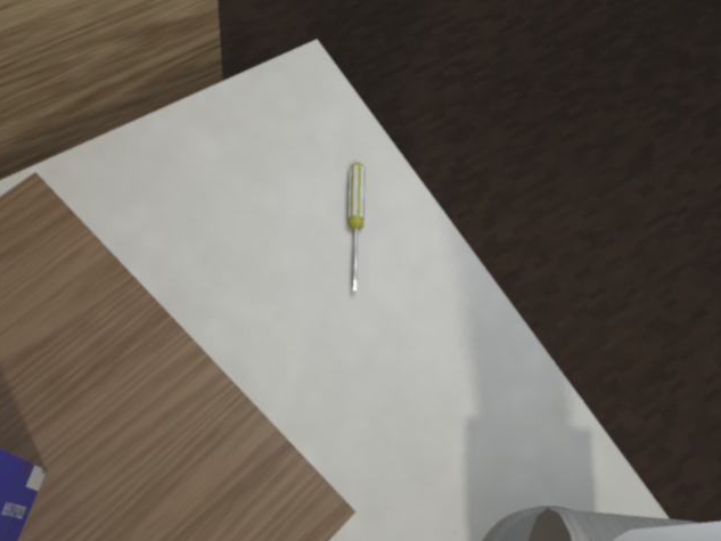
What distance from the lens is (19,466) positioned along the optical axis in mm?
513

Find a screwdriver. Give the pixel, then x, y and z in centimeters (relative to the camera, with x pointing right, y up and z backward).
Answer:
(357, 207), at (-0.3, 5.9, -68.5)

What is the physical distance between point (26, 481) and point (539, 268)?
1222 mm

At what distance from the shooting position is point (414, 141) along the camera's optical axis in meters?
1.65

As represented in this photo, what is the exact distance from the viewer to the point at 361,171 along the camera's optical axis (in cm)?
70.1

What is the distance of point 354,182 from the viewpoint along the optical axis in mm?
695

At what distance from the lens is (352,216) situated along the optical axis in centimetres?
68.3

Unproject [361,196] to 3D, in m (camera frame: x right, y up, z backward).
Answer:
(0.001, 0.070, -0.691)

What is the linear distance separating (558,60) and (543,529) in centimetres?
151.7

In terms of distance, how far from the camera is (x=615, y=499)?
2.071 feet

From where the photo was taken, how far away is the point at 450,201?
1.61 meters

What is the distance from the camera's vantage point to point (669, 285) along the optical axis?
1.60 metres

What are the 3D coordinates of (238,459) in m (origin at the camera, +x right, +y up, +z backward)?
(-0.100, -0.155, -0.600)
